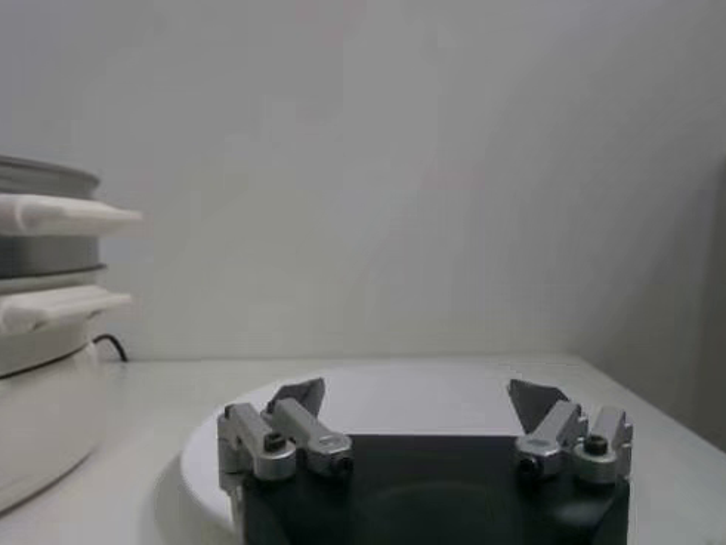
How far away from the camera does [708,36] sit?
2.122 ft

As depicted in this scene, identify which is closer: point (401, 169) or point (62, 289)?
point (62, 289)

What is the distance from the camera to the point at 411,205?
0.673 m

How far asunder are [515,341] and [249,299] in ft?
1.247

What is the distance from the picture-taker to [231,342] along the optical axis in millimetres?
694

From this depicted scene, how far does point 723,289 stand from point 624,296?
0.499ft

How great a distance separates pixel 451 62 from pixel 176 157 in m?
0.390

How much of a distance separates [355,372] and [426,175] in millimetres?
300

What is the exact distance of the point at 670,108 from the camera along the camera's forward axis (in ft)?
2.155

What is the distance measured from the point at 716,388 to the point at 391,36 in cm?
69.6

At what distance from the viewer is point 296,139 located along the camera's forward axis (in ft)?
2.190

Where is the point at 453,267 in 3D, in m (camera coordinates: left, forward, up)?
(-0.127, 0.681, 0.007)

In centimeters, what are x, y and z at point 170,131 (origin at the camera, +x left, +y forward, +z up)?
(25.5, 67.1, 18.8)

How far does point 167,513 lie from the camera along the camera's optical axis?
0.313 m

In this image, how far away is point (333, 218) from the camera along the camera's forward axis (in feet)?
2.218

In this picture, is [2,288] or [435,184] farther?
[435,184]

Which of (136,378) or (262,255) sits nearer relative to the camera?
(136,378)

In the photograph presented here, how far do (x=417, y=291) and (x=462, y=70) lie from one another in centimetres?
30.4

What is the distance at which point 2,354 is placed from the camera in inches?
12.07

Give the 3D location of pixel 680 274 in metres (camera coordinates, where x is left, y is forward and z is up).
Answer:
(-0.463, 0.680, -0.003)

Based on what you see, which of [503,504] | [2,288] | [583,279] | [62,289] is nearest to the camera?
[503,504]

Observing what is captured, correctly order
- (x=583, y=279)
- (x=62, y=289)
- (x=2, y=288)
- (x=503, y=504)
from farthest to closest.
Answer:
1. (x=583, y=279)
2. (x=62, y=289)
3. (x=2, y=288)
4. (x=503, y=504)

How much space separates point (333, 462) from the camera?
0.143 meters
